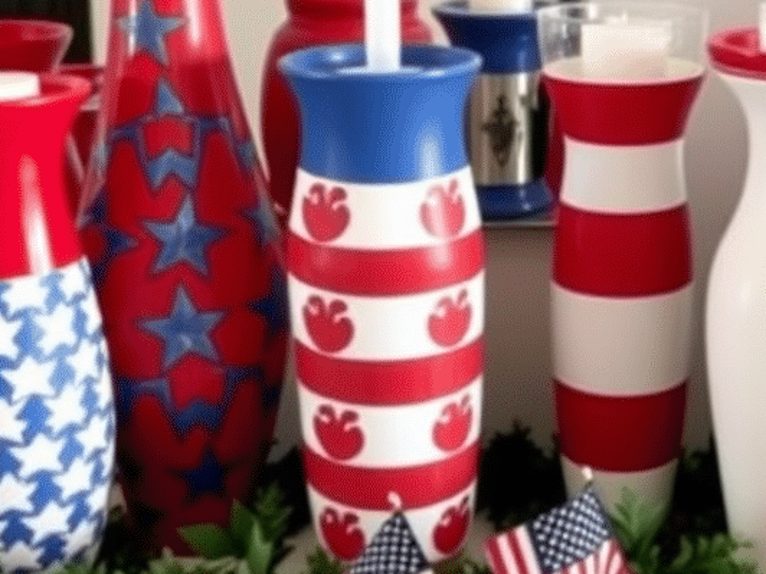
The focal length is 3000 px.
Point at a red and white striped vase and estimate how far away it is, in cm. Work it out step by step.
Pixel: (621, 239)
Edges: (616, 499), (621, 3)
Span in the image = √((621 − 616)² + (499 − 3)²) = 496 px
True span ≈ 21.9 cm
Depth = focal length × true span / span in the image = 3000 × 21.9 / 496 = 132.5 cm
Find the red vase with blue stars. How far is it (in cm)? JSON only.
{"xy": [177, 206], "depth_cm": 128.2}
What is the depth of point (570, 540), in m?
1.24
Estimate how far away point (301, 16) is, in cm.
136.7
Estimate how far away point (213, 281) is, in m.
1.29
